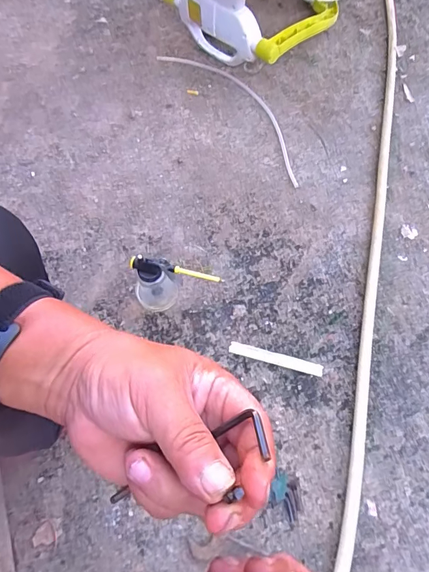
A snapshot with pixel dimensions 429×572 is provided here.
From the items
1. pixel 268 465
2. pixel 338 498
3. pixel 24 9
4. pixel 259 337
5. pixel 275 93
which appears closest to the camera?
pixel 268 465

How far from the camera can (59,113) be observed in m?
1.045

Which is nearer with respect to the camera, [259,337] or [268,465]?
[268,465]

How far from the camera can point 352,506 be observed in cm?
63.7

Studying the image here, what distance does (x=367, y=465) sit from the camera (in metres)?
0.662

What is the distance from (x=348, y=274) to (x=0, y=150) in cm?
90.6

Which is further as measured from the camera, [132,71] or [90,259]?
[132,71]

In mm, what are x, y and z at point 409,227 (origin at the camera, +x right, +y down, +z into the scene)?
(412, -125, 797)

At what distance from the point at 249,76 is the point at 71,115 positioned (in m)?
0.487

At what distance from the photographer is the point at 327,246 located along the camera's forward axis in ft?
2.660

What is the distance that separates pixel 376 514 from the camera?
0.633 metres

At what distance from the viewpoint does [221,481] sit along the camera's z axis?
191mm

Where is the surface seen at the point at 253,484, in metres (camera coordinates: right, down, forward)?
(0.018, 0.089, 0.186)

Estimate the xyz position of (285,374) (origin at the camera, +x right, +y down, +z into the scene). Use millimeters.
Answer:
(132, 159, 728)

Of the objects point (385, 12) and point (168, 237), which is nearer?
point (168, 237)

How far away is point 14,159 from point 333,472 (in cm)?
99.4

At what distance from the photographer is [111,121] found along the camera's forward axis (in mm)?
1015

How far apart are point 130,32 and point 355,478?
4.218ft

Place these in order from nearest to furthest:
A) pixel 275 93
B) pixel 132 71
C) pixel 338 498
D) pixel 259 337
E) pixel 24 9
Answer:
1. pixel 338 498
2. pixel 259 337
3. pixel 275 93
4. pixel 132 71
5. pixel 24 9

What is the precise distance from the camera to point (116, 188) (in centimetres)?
93.1

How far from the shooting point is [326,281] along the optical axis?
784 mm

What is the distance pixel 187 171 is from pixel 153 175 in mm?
84

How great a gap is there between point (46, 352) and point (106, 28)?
126.5 cm
